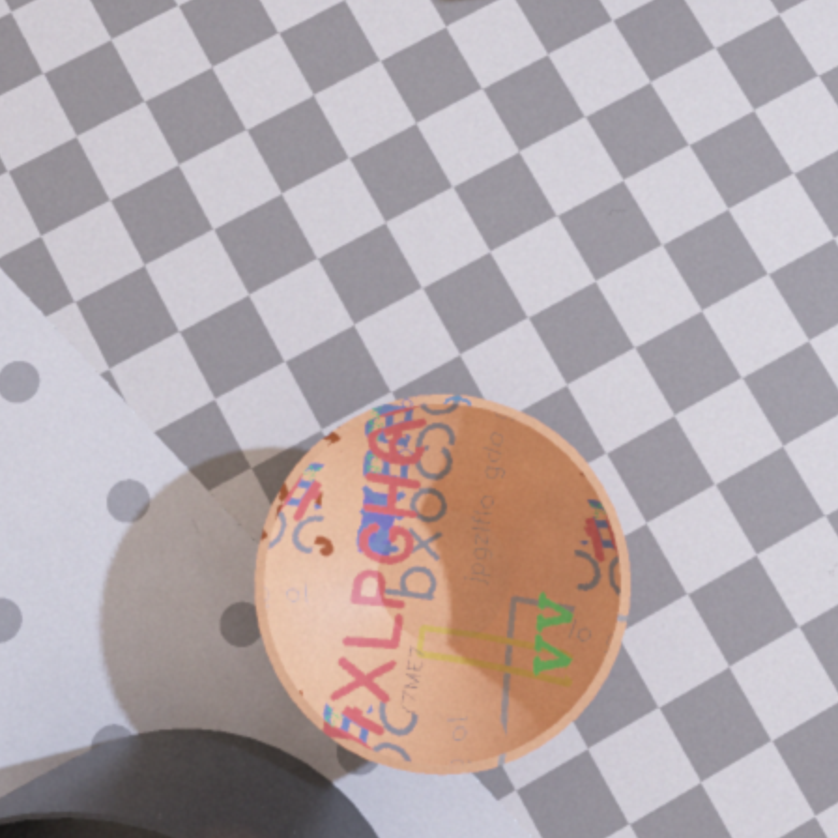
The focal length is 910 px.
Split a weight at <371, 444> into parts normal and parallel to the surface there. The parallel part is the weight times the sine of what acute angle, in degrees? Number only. 49
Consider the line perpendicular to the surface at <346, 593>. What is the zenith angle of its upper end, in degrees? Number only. 42
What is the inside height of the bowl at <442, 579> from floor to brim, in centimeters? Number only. 2.9
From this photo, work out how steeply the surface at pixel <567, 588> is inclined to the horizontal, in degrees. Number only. 44
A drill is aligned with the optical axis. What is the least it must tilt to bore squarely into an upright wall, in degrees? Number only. 82
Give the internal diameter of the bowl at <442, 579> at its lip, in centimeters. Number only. 9.5
